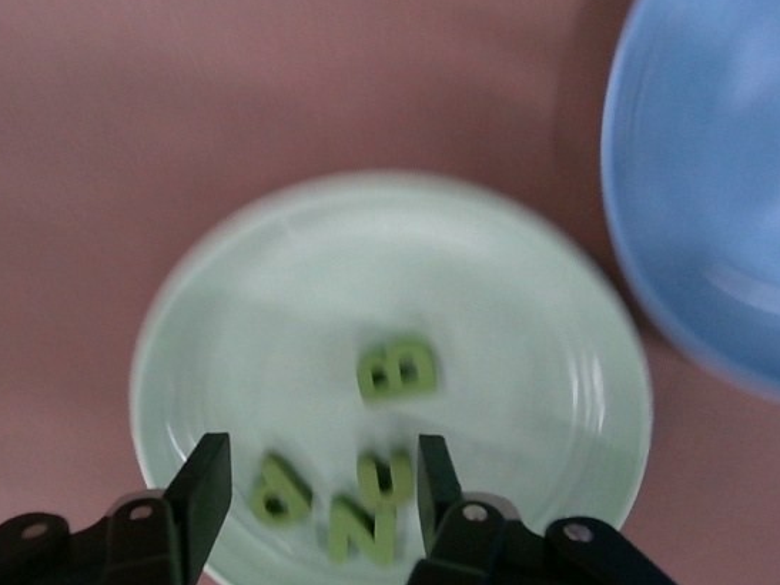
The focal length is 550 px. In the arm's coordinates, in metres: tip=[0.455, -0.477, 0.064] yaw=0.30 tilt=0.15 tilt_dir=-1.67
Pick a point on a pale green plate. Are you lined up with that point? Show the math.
Pale green plate: pixel (325, 268)
Going straight down, the gripper lands at: (342, 383)
Gap right in the image ≈ -0.006 m
Gap up in the image ≈ 0.050 m
Image right, in the arm's axes = (cos(yaw), sin(yaw)) = (cos(0.30), sin(0.30)) = (0.955, 0.296)
Image up, in the arm's axes = (-sin(yaw), cos(yaw)) = (-0.296, 0.955)
Move = gap right × image right + gap up × image up = -0.006 × (0.955, 0.296) + 0.050 × (-0.296, 0.955) = (-0.021, 0.046) m
Goal = tip + move = (0.455, -0.477) + (-0.021, 0.046) = (0.434, -0.431) m
Distance to move = √((-0.021)² + 0.046²) = 0.051 m
Lined up (within 0.02 m)? 0.051 ≥ 0.02, so no
